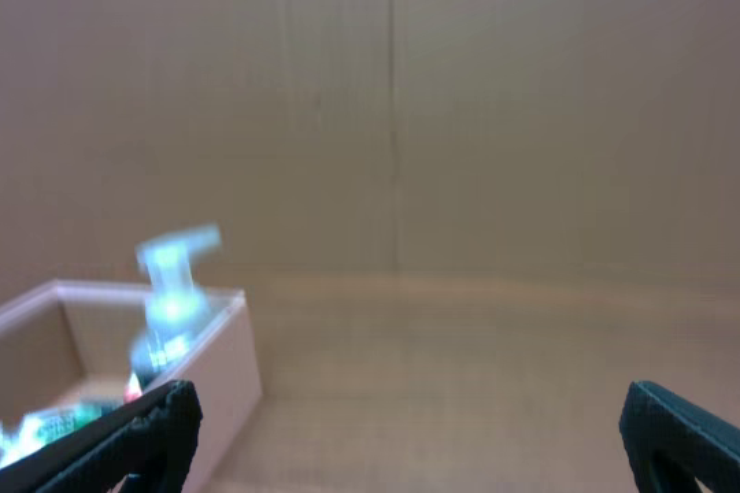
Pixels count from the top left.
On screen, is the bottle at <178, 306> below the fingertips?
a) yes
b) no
b
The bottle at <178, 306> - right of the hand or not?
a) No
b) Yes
a
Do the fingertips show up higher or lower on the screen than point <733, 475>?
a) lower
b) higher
b
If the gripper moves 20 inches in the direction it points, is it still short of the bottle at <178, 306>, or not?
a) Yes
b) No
b
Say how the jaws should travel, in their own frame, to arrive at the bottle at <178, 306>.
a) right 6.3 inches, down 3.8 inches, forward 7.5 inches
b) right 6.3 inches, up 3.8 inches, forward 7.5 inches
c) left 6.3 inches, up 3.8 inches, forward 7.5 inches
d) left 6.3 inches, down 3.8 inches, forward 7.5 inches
d
